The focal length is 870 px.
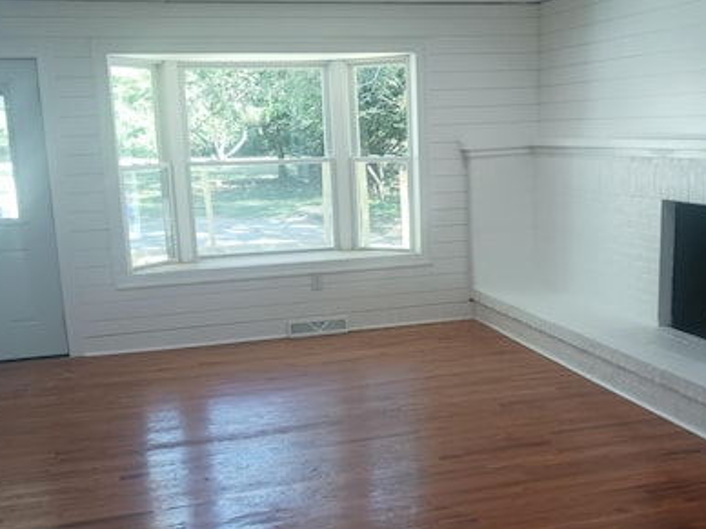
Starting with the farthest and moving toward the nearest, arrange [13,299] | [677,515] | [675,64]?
[13,299], [675,64], [677,515]

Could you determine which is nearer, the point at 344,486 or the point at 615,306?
the point at 344,486

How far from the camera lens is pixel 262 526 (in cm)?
340

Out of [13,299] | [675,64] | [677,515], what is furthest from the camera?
[13,299]

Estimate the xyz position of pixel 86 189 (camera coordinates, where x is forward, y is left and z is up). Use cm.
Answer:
(613, 182, 50)

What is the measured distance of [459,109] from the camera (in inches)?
264

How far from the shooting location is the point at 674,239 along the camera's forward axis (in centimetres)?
521

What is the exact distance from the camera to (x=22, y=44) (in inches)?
233

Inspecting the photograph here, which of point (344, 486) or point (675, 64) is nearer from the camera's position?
point (344, 486)

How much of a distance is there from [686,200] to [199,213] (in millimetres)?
3638

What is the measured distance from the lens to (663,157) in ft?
16.6

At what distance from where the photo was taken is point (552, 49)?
656cm

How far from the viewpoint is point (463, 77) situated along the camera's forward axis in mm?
6682

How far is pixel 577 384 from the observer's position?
16.6 feet

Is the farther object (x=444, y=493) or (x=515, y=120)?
(x=515, y=120)

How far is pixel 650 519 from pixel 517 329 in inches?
115

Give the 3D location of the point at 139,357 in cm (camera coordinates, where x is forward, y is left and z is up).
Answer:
(619, 150, -66)

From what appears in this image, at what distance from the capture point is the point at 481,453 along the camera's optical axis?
4.03 m

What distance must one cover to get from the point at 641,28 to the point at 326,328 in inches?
120

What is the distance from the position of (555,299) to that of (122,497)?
360 centimetres

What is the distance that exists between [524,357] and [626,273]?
86 cm

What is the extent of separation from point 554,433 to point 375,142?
3.32m

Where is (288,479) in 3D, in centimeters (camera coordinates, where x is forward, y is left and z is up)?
(386, 29, -96)
